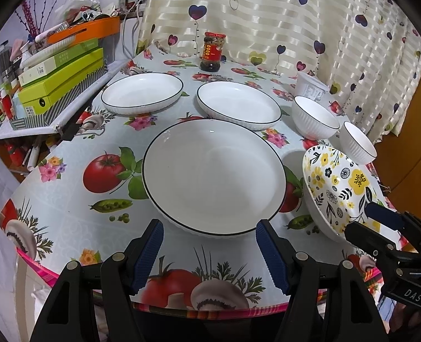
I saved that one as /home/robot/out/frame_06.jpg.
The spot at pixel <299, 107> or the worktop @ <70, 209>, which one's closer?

The worktop @ <70, 209>.

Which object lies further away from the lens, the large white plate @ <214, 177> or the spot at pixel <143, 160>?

The large white plate @ <214, 177>.

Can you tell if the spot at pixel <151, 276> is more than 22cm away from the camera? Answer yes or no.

No.

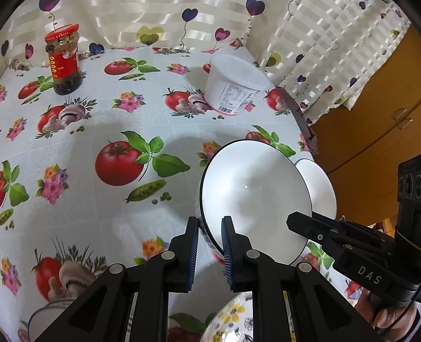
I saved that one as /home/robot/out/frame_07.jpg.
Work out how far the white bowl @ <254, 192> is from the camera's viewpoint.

18.8cm.

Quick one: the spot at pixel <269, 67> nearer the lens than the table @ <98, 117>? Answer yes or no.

No.

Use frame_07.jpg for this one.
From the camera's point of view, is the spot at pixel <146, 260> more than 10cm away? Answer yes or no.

Yes.

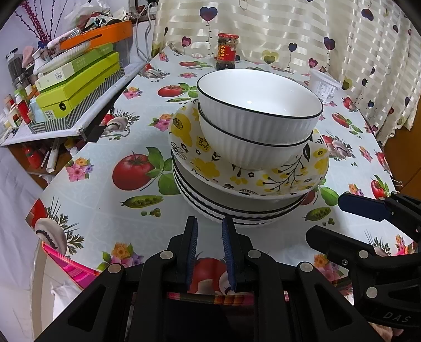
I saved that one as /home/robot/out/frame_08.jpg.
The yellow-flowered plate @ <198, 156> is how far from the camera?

18.4cm.

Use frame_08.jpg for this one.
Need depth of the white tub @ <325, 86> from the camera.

38.6cm.

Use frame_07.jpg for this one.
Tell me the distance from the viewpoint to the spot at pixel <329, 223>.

13.6cm.

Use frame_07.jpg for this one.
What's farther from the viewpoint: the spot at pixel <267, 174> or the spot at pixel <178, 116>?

The spot at pixel <178, 116>.

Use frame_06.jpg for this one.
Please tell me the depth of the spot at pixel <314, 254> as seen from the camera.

17.0cm.

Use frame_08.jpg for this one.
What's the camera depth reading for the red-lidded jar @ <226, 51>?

44.1cm.

